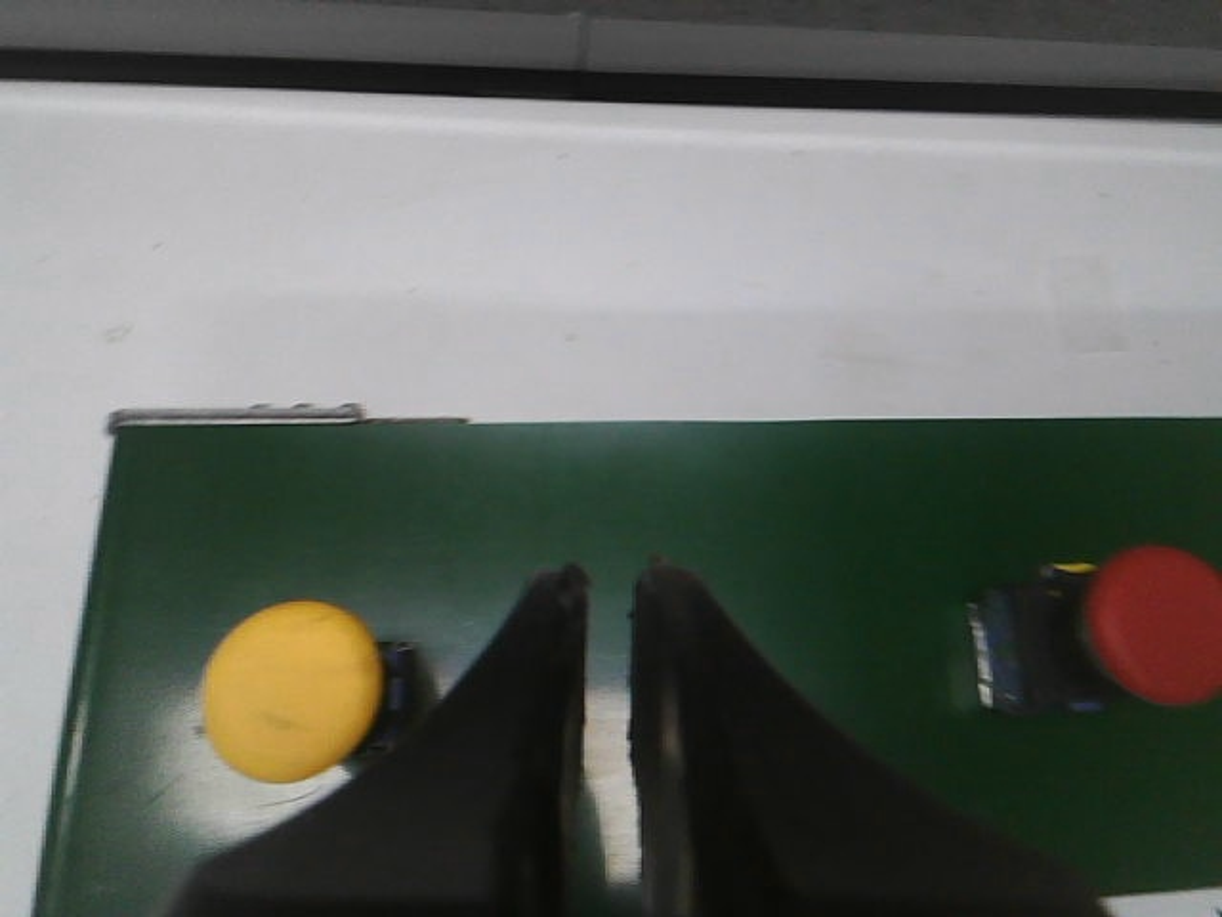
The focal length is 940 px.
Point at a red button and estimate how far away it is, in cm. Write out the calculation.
Location: (1156, 597)
Edge pixels: (1154, 547), (1154, 702)
Size in pixels = 702 − 547 = 155 px
True size ≈ 3.8 cm
Distance from the camera = focal length × true size ÷ size in pixels = 940 × 3.8 ÷ 155 = 23.0 cm
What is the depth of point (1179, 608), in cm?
23.3
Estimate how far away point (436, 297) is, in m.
0.392
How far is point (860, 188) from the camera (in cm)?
43.0
